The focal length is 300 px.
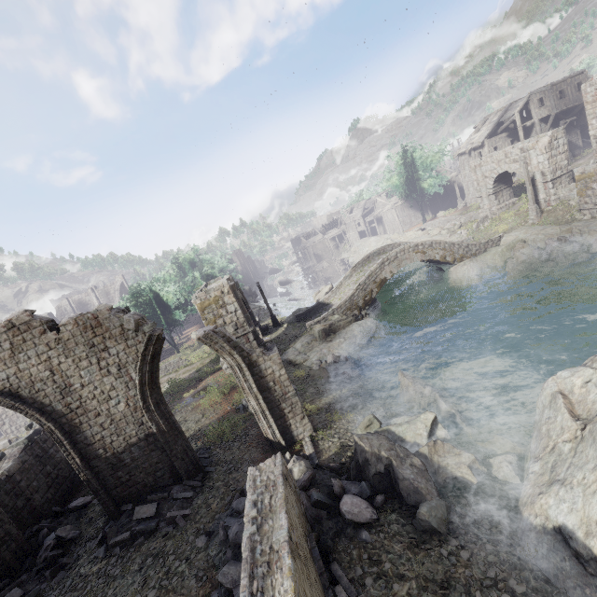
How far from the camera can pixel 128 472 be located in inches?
402

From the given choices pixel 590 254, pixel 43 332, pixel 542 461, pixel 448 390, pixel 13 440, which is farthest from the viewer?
pixel 590 254

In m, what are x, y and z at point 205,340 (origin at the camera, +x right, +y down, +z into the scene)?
(-3.20, 1.46, 10.28)

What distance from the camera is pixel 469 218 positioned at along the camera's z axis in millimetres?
36312

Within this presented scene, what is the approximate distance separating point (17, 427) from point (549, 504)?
130ft

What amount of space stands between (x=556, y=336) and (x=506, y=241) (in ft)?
47.5

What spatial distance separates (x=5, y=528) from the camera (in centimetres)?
963

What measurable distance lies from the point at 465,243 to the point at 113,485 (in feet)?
95.4

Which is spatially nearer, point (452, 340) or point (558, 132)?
point (452, 340)

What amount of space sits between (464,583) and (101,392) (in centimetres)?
1071

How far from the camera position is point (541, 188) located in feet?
88.3

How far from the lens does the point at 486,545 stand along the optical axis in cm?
666

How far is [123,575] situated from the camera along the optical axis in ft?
26.6

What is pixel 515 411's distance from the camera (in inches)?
457

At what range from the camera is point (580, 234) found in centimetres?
2142

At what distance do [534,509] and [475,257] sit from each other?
23530 mm

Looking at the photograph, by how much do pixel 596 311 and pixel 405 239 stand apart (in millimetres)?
31750

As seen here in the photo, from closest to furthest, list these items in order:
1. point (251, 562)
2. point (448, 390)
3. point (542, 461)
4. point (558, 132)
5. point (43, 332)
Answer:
point (251, 562) < point (542, 461) < point (43, 332) < point (448, 390) < point (558, 132)

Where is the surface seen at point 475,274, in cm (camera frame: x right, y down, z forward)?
(1460, -196, 2466)

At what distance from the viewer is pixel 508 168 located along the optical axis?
2881cm

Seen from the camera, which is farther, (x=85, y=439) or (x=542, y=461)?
(x=85, y=439)

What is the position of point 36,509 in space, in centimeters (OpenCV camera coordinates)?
(-1067, 862, 1217)
